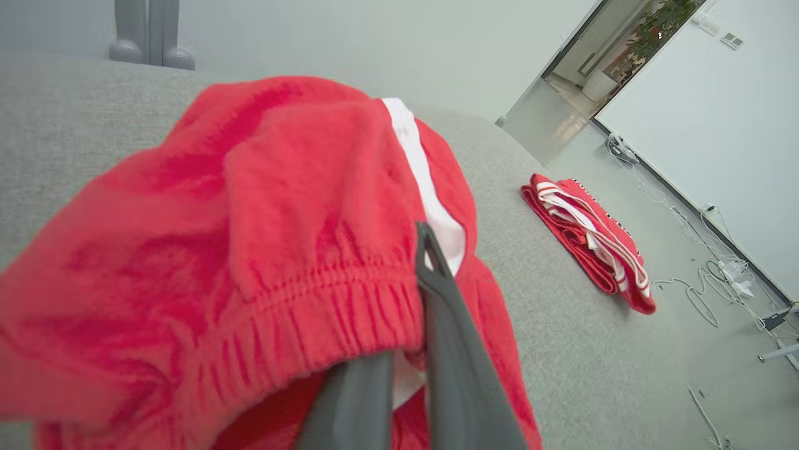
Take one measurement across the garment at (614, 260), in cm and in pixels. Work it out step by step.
Real size: about 17.8 cm
Edges: (542, 175), (655, 309)
Size in the image = sqrt((655 - 542)^2 + (309 - 175)^2) = 175 px
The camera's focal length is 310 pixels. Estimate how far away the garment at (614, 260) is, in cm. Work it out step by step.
Distance from the camera = focal length * real size / size in the image = 310 * 17.8 / 175 = 31.5 cm
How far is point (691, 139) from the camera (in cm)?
267.4
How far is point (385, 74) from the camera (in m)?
0.684
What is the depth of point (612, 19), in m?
3.439
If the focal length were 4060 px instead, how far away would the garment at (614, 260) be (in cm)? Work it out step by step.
Distance from the camera = focal length * real size / size in the image = 4060 * 17.8 / 175 = 413.0 cm
